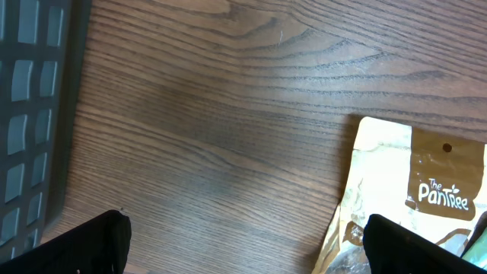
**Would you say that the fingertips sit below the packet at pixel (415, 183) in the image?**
yes

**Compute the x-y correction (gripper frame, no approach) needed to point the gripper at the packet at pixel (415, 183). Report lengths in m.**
right by 0.13; down by 0.04

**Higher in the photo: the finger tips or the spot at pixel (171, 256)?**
the finger tips

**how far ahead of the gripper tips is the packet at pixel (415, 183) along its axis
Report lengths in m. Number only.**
0.09

